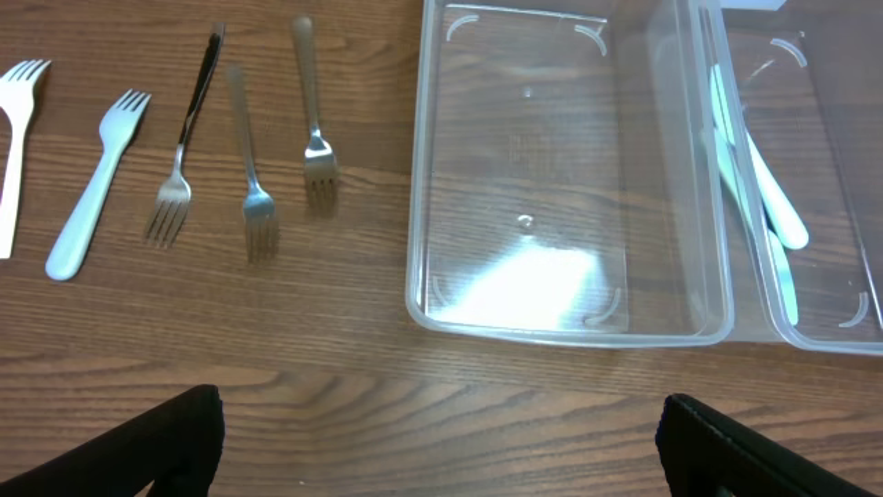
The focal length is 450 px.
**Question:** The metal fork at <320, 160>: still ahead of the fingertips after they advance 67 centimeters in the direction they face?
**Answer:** No

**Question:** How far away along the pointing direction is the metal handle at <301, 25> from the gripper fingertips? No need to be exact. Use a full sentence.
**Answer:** To be level with the metal handle at <301, 25>, the gripper must still advance 37 centimeters.

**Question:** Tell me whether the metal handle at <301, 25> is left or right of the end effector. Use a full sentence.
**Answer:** To grasp the metal handle at <301, 25>, the jaws have to slide left.

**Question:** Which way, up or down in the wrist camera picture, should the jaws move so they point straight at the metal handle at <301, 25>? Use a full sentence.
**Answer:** As shown by the wrist cam, the gripper reaches the metal handle at <301, 25> in aim by moving up.

